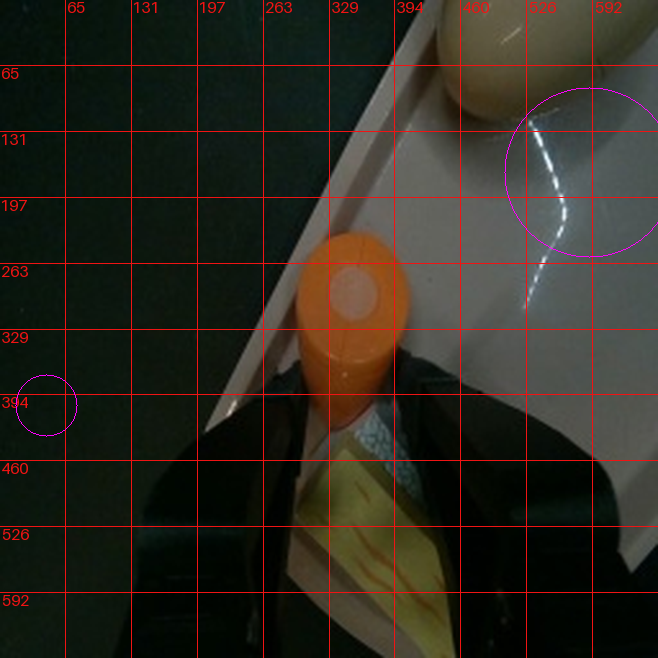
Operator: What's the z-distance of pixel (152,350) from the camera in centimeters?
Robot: Approximately 17.6 centimetres
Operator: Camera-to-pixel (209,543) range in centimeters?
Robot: Approximately 7.0 centimetres
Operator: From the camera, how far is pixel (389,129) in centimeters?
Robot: Approximately 14.6 centimetres
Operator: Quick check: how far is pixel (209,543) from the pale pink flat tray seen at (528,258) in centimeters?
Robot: Approximately 13.7 centimetres
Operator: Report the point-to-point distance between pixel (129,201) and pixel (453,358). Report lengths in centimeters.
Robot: Approximately 14.2 centimetres
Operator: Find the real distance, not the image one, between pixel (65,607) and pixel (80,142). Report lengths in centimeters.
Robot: Approximately 16.9 centimetres
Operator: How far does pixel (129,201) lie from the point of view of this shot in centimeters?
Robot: Approximately 16.7 centimetres
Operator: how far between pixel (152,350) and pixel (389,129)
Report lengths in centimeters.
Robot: Approximately 12.0 centimetres
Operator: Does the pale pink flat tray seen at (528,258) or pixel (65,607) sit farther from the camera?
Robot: Pixel (65,607)
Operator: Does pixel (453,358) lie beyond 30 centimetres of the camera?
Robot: No
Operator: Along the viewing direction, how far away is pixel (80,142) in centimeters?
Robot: Approximately 16.6 centimetres
